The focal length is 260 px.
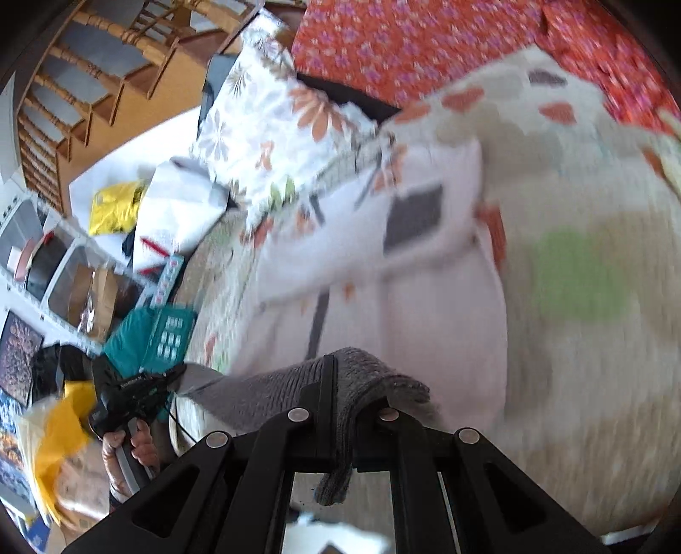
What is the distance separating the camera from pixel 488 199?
22.5cm

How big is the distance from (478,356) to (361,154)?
1.437 ft

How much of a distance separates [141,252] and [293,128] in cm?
70.9

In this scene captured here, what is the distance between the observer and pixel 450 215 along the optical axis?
0.814 ft

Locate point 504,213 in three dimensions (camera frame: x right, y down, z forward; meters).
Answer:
(0.162, -0.077, 0.206)

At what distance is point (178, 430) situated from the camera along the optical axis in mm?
497

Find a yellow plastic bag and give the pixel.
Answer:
(55, 431)

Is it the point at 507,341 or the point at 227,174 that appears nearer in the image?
the point at 507,341

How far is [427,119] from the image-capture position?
0.360 m

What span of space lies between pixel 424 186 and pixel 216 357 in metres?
0.480

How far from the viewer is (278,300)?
422mm

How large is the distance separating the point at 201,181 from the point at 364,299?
33.32 inches

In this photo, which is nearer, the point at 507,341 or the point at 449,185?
the point at 507,341

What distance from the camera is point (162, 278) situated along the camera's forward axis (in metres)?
0.787

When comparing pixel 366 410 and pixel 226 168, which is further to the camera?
pixel 226 168

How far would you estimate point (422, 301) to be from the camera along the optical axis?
0.228m

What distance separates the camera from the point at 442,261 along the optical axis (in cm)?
23.2

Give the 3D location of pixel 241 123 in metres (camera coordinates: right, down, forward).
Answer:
(-0.230, -0.411, 0.506)
